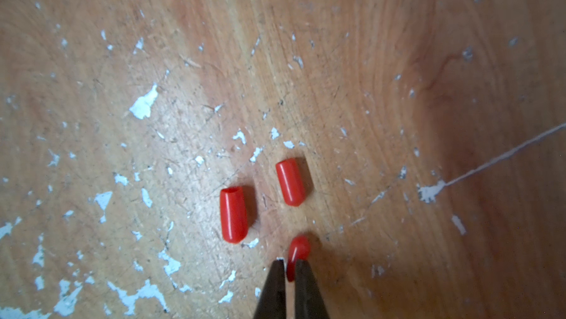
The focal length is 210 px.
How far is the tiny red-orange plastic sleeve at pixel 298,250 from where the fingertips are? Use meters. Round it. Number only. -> 0.01
